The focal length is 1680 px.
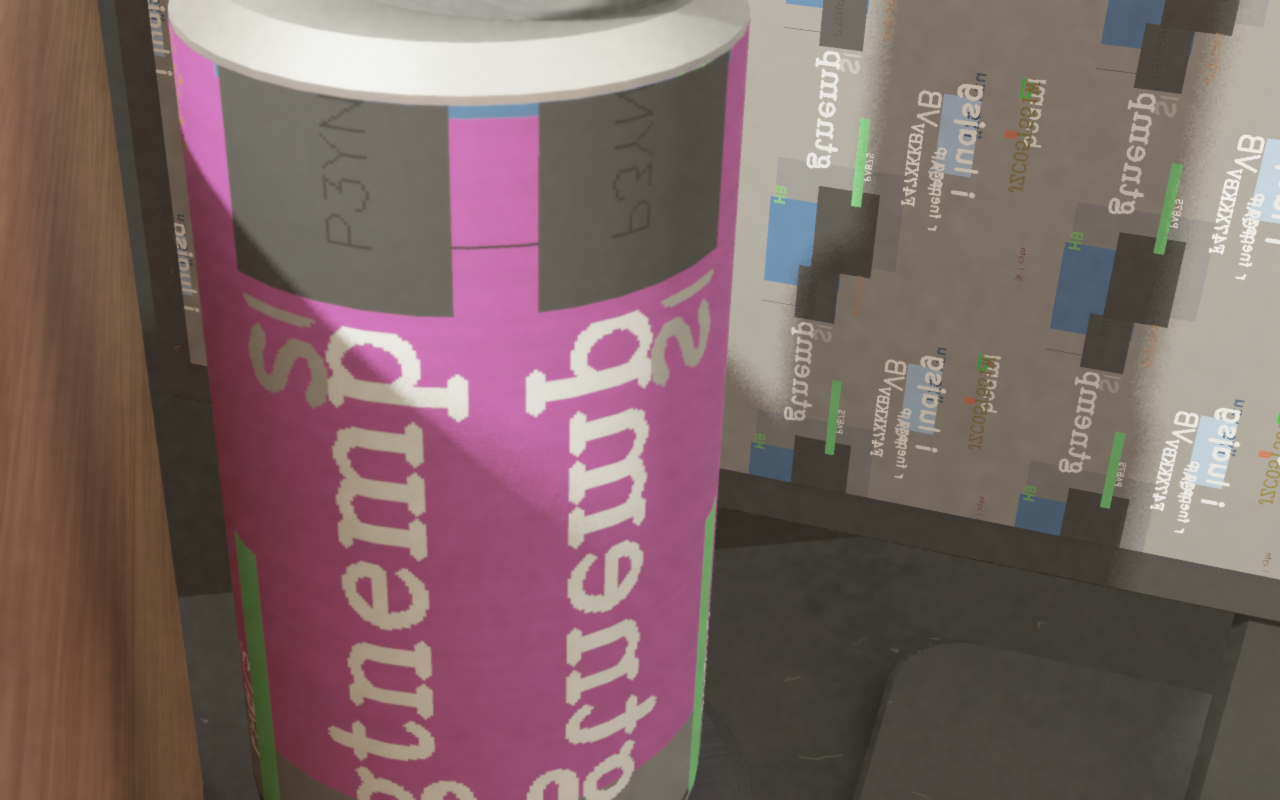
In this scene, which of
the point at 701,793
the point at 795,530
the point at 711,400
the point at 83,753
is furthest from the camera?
the point at 795,530

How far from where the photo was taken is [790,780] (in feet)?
1.50

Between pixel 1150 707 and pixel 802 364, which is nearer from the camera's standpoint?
pixel 802 364

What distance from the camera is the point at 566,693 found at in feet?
0.68

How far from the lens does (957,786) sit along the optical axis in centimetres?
44.5

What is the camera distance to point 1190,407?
1.131 feet

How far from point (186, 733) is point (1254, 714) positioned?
9.79 inches

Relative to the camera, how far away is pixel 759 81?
33.9 cm

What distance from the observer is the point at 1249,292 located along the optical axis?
1.080 ft

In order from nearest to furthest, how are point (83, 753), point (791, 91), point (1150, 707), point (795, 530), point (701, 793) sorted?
point (83, 753) → point (701, 793) → point (791, 91) → point (1150, 707) → point (795, 530)

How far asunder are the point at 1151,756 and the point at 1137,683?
31 mm

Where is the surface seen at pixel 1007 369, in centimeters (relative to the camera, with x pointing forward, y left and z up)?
(35.3, -7.7, 0.6)

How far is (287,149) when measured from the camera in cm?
17.2

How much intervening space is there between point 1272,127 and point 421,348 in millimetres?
199

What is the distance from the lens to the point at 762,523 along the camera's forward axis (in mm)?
762

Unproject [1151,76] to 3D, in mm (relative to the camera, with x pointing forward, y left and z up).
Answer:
(315, -96, 61)

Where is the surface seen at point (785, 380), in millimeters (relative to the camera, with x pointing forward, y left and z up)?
(371, -32, 4)

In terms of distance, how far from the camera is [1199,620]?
0.53m

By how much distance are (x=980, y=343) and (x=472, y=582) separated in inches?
7.25

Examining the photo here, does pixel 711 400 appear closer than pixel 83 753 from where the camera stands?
No

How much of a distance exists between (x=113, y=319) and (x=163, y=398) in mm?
390

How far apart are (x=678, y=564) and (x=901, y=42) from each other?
0.500 ft

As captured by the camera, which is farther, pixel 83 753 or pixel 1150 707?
pixel 1150 707
